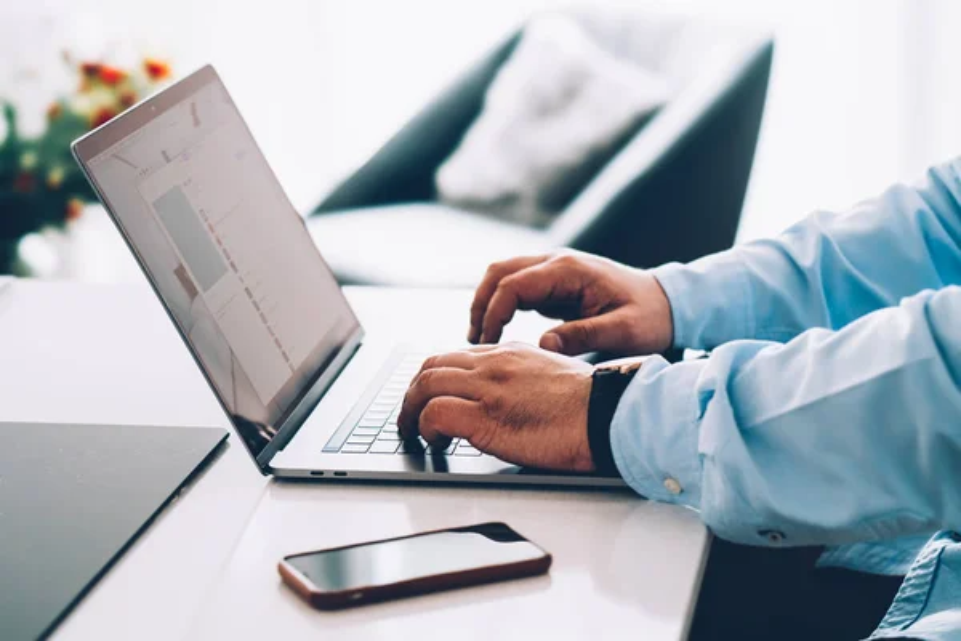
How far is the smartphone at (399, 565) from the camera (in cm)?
71.8
